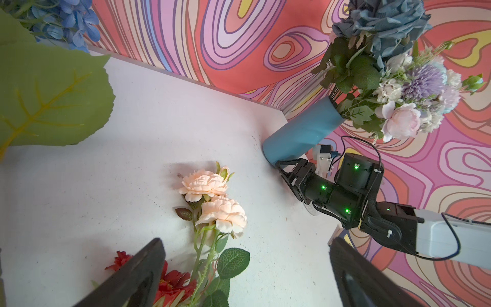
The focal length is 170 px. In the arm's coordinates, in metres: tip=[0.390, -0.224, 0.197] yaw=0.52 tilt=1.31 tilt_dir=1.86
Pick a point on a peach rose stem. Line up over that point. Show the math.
Peach rose stem: pixel (202, 275)
Where the gripper would land: (165, 281)
Offset right in the image ≈ 0.050 m
Offset up in the image ≈ 0.013 m
Image right, in the arm's axes = (cos(yaw), sin(yaw)) = (cos(0.52), sin(0.52)) = (0.868, 0.497)
Image up, in the arm's axes = (-sin(yaw), cos(yaw)) = (-0.497, 0.868)
Move = offset right * image right + offset up * image up = 0.050 * (0.868, 0.497) + 0.013 * (-0.497, 0.868) = (0.037, 0.036) m
New position = tip + move = (0.390, -0.224) + (0.037, 0.036) = (0.427, -0.188) m
Distance to move = sqrt(0.037^2 + 0.036^2) = 0.052 m
Already lined up (within 0.02 m)? 0.052 >= 0.02, so no
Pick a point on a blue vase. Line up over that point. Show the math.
Blue vase: pixel (311, 126)
Where the gripper would land: (165, 281)
Offset right in the image ≈ 0.222 m
Offset up in the image ≈ 0.295 m
Image right, in the arm's axes = (cos(yaw), sin(yaw)) = (cos(0.52), sin(0.52)) = (0.868, 0.497)
Image up, in the arm's axes = (-sin(yaw), cos(yaw)) = (-0.497, 0.868)
Move = offset right * image right + offset up * image up = 0.222 * (0.868, 0.497) + 0.295 * (-0.497, 0.868) = (0.046, 0.366) m
New position = tip + move = (0.390, -0.224) + (0.046, 0.366) = (0.436, 0.142) m
Distance to move = sqrt(0.046^2 + 0.366^2) = 0.369 m
Already lined up (within 0.02 m)? 0.369 >= 0.02, so no
